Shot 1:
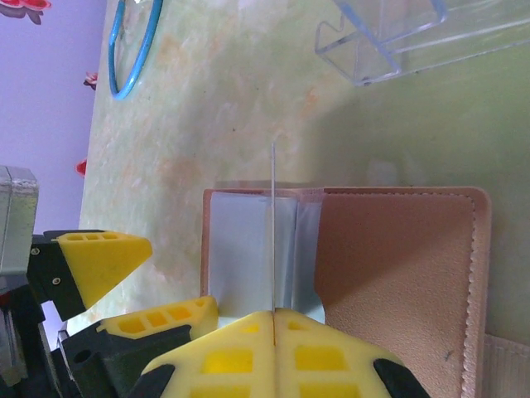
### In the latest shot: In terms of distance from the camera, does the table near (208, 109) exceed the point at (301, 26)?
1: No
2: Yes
2

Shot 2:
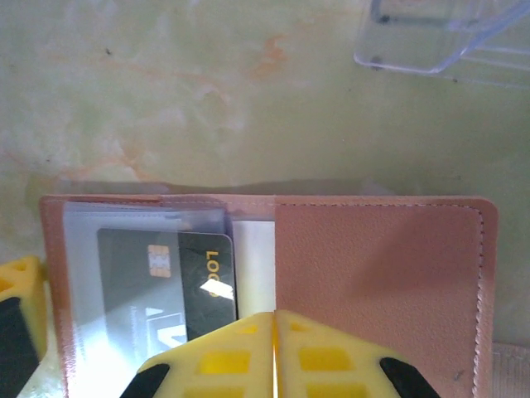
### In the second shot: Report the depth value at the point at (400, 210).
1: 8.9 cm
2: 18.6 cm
1

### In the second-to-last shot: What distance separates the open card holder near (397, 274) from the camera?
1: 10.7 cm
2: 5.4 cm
1

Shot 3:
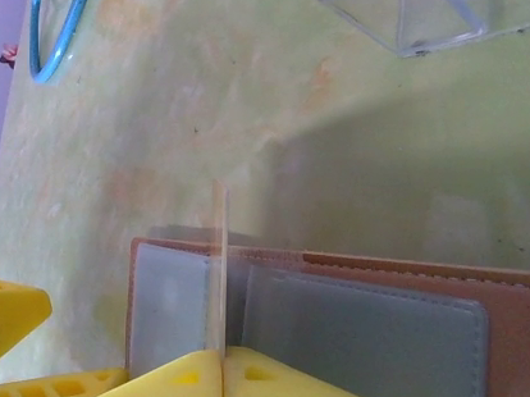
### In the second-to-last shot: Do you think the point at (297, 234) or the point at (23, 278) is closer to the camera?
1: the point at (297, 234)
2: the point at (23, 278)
1

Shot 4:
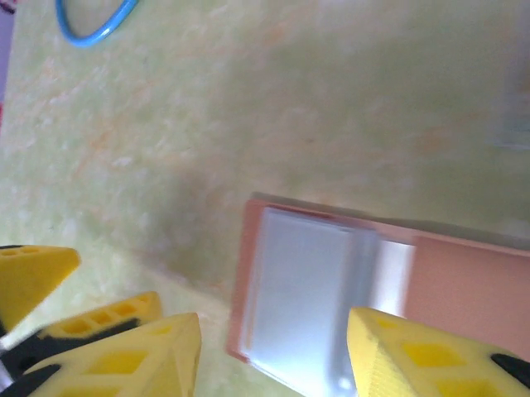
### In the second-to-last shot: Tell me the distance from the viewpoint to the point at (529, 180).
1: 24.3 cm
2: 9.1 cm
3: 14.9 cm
2

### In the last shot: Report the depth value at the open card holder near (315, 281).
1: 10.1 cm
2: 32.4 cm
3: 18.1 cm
3

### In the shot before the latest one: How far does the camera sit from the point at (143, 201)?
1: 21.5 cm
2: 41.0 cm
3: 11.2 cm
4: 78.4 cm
1

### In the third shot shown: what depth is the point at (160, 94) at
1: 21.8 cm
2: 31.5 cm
1

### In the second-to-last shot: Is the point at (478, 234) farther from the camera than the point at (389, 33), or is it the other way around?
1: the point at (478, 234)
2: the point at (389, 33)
2

